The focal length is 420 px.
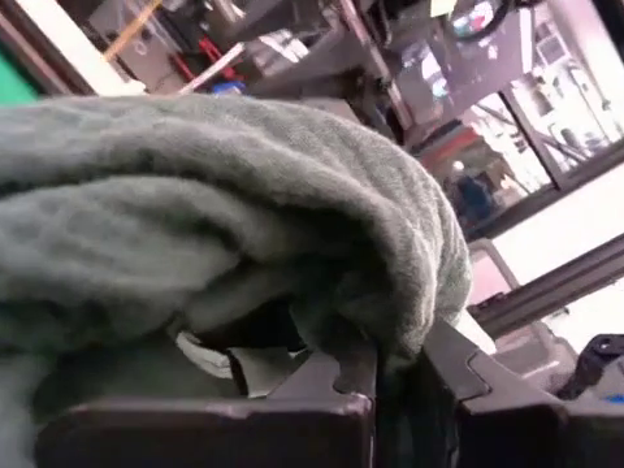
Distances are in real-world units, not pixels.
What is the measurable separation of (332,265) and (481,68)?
111.1 cm

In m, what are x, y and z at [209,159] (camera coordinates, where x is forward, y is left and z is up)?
(0.078, 0.019, 0.014)

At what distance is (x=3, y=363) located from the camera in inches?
3.23

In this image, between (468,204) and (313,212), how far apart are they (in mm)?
3738

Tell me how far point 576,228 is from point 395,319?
3.376 meters

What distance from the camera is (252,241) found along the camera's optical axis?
0.269ft

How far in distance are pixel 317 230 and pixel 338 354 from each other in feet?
0.085

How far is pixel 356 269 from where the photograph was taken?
0.087 metres

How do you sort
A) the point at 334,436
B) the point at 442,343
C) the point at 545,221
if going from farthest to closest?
the point at 545,221 > the point at 442,343 > the point at 334,436

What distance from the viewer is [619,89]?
2.913m

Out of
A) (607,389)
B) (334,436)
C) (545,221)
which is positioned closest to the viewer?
(334,436)

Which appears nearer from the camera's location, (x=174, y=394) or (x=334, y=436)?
(x=334, y=436)

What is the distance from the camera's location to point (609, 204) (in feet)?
9.173

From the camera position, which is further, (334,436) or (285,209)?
(285,209)

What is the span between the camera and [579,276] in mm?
450

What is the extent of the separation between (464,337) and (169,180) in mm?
61

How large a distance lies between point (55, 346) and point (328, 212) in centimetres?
5.9

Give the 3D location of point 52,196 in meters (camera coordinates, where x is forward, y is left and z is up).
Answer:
(0.077, 0.046, 0.007)

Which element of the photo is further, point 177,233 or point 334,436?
point 177,233

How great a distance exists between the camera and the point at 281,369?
0.358 ft

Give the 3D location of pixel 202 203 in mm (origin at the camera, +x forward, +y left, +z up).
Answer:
(78, 20, 6)

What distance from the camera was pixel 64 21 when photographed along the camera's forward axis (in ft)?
2.001

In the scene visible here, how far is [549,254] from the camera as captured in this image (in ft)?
9.682
